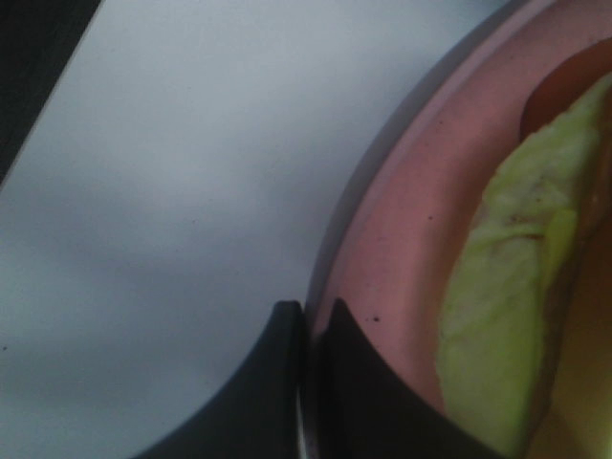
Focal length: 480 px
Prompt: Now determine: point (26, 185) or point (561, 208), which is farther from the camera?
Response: point (26, 185)

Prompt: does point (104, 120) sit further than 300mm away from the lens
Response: no

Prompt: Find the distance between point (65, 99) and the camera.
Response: about 183mm

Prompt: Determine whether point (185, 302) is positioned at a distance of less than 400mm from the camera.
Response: yes

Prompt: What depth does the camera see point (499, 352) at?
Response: about 127mm

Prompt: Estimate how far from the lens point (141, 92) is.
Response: about 191mm

